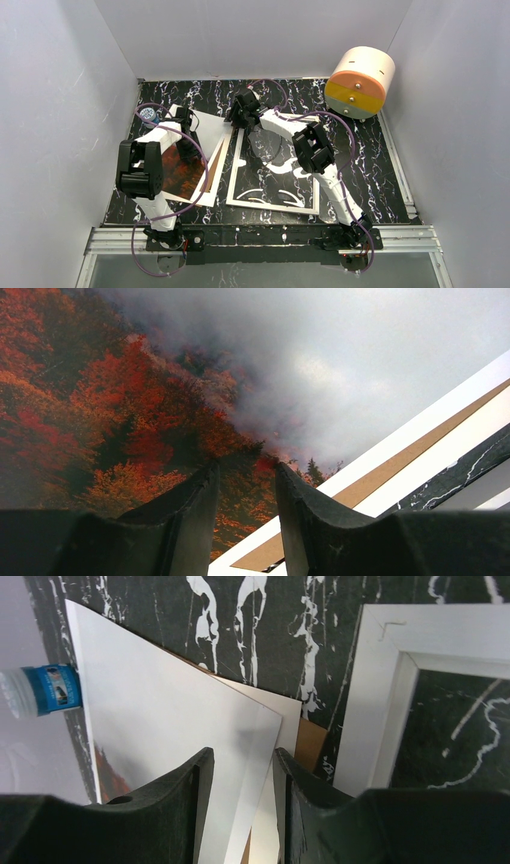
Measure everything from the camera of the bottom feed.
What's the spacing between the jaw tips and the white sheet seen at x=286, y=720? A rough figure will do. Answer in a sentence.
I estimate 3 centimetres.
